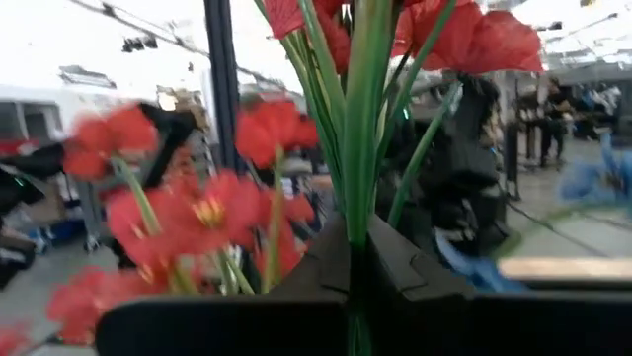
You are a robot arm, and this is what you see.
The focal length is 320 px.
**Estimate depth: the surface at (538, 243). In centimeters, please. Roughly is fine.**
The camera is 264 cm from the surface at (538, 243).

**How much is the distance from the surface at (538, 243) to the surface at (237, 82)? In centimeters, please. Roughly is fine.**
I get 299 cm.

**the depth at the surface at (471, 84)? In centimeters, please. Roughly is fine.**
Roughly 49 cm from the viewpoint.

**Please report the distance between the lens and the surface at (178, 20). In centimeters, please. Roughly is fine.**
Maybe 355 cm.

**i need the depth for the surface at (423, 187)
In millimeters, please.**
Around 296 mm.

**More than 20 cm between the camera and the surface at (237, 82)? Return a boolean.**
True

